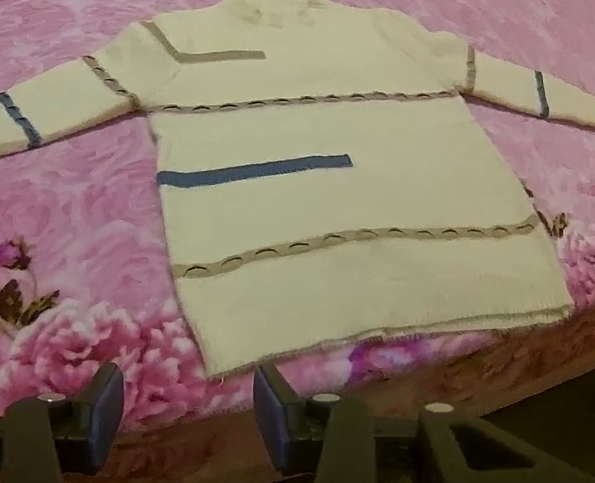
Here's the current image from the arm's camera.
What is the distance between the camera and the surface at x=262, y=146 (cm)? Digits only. 59.6
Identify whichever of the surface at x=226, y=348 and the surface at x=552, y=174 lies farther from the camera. surface at x=552, y=174
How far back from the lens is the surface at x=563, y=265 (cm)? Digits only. 58.5
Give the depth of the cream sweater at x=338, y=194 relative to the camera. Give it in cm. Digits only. 57.0
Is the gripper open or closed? It is open.
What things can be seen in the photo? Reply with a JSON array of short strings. ["cream sweater with stripes", "pink floral cloth", "dark gripper fingers"]
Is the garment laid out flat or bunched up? It is laid out flat with its sleeves spread to the sides.
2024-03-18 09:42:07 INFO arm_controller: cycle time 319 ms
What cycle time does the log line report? The log line reports a cycle time of 319 ms.
